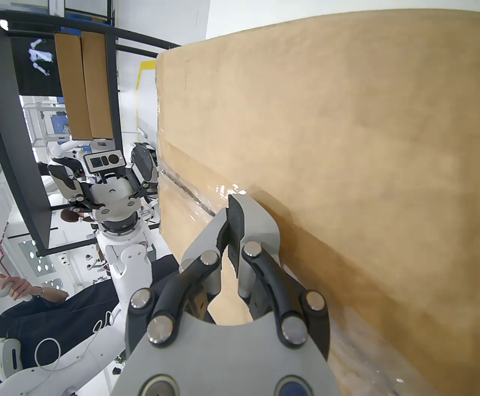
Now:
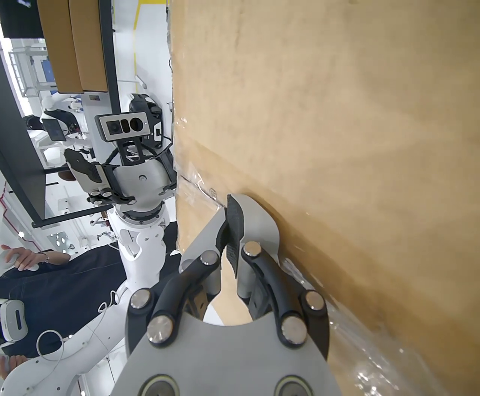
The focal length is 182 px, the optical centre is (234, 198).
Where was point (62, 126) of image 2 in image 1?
[68, 172]
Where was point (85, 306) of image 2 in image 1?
[79, 337]
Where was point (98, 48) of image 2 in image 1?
[107, 105]
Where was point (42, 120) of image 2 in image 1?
[50, 167]
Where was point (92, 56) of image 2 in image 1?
[101, 111]
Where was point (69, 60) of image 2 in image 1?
[83, 114]
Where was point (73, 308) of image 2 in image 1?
[68, 339]
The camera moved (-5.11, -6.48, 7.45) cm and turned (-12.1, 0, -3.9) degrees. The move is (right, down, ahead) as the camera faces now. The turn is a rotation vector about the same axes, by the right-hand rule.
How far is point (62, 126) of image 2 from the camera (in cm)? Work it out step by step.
Match in image 1: (68, 172)
Lens distortion: too large to triangulate
Estimated depth ≈ 148.0 cm
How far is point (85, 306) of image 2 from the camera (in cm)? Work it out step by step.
Match in image 1: (79, 337)
Lens distortion: too large to triangulate
Estimated depth ≈ 62.3 cm
